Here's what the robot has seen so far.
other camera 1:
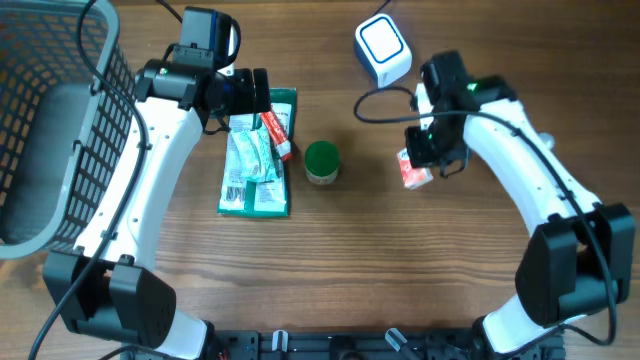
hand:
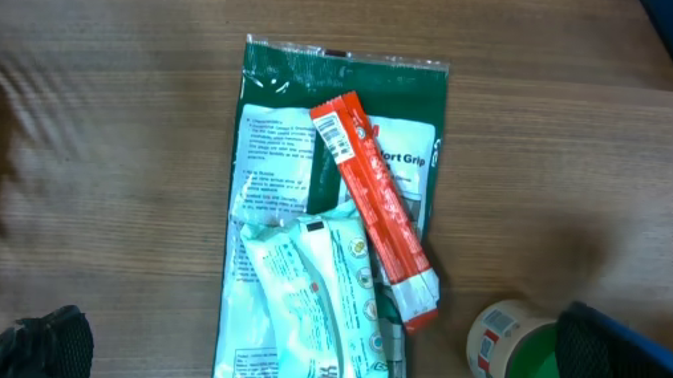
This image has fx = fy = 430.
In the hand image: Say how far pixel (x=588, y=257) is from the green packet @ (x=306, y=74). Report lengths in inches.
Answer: 9.5 inches.
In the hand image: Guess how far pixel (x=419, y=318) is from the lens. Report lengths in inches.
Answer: 10.7 inches.
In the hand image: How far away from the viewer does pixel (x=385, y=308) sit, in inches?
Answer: 11.0 inches.
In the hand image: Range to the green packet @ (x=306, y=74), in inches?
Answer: 11.3 inches.
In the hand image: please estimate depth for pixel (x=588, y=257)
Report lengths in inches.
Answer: 12.3 inches.
